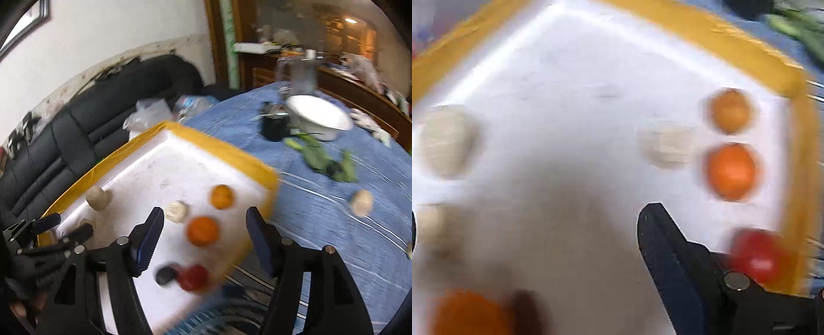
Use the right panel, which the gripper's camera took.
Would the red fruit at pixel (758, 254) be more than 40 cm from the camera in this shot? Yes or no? no
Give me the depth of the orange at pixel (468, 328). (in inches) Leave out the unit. 4.6
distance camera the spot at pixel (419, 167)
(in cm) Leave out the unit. 16.7
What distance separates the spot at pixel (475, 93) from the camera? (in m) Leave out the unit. 0.201
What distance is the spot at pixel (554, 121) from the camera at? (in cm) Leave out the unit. 20.5
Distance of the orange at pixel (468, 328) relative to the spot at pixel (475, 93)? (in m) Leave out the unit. 0.138
